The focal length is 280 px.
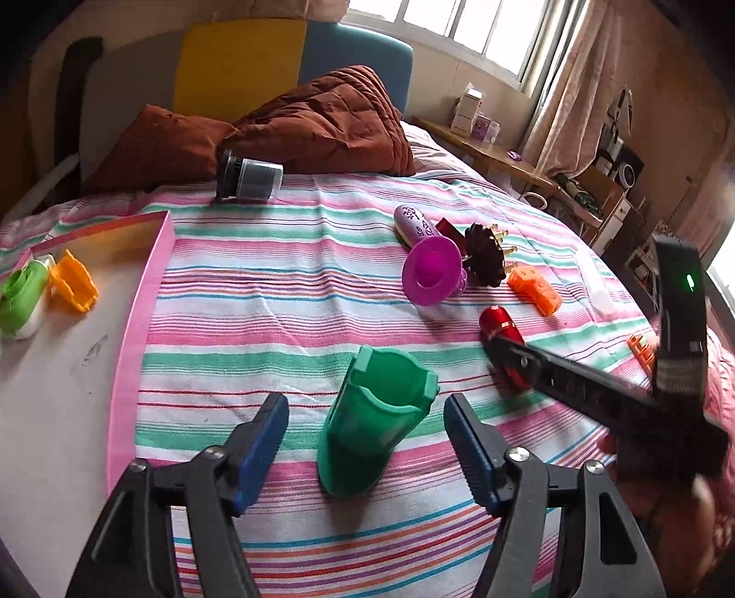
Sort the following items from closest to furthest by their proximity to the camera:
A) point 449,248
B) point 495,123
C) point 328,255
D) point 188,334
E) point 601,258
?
point 188,334
point 449,248
point 328,255
point 495,123
point 601,258

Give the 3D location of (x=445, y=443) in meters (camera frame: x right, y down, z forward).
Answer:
(0.046, 0.070, 0.146)

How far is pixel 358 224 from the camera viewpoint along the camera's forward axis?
28.1cm

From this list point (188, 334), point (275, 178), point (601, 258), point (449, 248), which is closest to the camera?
point (188, 334)

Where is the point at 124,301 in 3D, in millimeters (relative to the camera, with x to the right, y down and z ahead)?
(-170, -14, 145)

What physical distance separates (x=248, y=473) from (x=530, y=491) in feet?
0.255

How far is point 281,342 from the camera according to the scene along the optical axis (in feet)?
0.544

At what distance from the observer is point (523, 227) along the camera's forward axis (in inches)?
16.68

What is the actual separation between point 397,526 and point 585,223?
2.187 m

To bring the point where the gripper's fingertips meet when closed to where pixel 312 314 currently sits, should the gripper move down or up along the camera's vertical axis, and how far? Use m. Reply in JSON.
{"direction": "up", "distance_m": 0.039}

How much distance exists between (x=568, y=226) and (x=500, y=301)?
6.301ft

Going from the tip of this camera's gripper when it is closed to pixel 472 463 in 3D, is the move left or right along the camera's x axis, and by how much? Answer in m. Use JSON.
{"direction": "right", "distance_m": 0.036}

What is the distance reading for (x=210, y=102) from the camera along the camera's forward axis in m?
0.538

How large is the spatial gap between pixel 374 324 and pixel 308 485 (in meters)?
0.115

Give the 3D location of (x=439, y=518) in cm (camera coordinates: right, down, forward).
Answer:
(3.8, 10.0, 11.4)

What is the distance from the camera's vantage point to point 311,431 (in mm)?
134

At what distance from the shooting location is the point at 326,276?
21.1cm

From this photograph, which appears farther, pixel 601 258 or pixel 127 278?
pixel 601 258

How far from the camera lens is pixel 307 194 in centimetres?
29.9

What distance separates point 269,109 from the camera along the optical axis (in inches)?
16.75

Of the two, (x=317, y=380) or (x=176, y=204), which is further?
(x=176, y=204)

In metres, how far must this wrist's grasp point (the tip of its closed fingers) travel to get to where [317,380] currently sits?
0.036

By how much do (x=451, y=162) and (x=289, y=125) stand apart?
1.231ft

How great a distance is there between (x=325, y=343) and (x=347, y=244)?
115 mm

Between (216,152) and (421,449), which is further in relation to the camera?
(216,152)

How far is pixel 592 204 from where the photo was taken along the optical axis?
1187mm

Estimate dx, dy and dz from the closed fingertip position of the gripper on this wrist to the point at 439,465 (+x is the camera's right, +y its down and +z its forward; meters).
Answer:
(0.041, 0.044, 0.005)
